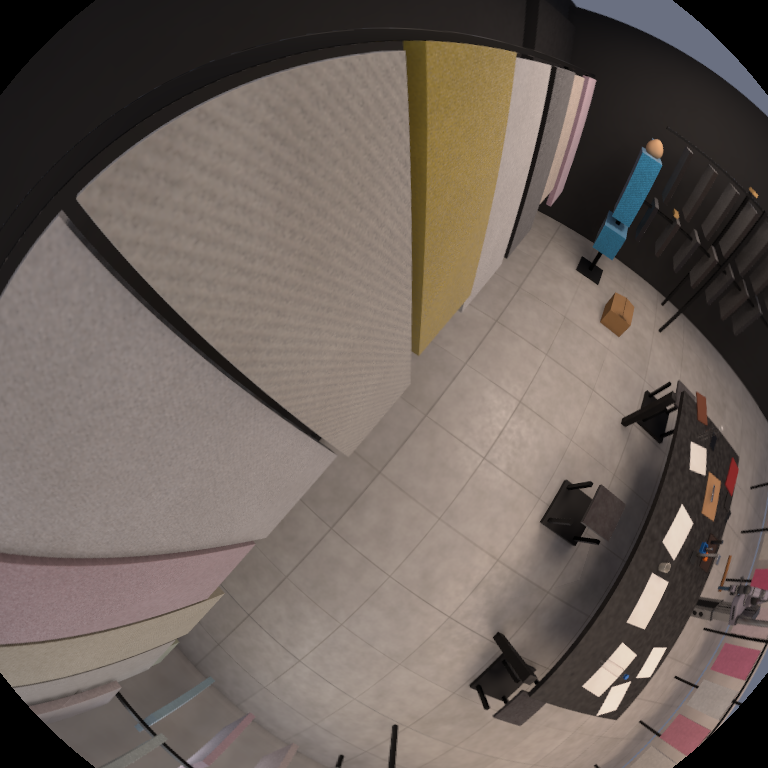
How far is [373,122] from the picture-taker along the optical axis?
0.328 meters

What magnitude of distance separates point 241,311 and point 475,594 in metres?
2.401

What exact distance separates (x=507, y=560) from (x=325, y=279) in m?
2.332

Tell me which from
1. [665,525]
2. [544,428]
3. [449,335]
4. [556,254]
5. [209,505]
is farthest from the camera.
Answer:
[556,254]

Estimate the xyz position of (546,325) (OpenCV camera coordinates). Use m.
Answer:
(1.665, -0.599, 2.605)

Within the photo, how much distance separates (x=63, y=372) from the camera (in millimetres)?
195

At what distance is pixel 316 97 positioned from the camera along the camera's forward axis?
235 mm

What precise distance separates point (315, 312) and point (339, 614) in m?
2.323

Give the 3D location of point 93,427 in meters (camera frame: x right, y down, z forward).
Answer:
(-0.420, 0.063, 0.264)

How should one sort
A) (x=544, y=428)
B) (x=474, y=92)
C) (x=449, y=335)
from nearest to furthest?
(x=474, y=92) → (x=544, y=428) → (x=449, y=335)

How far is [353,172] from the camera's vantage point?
0.382 meters

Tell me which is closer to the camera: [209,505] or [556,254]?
[209,505]

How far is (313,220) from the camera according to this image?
0.393 metres

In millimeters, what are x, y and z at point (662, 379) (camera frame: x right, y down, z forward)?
(3229, -52, 2250)

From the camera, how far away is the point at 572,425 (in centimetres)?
220.0

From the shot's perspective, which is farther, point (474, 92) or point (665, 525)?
point (665, 525)

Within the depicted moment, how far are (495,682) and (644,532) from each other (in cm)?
170.9

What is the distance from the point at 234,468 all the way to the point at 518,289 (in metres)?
3.091

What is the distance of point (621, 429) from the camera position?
6.961 ft

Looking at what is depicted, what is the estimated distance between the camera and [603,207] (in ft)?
8.398

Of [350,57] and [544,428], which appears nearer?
[350,57]

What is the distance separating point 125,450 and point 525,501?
2.440 metres

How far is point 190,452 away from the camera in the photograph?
48.3 centimetres
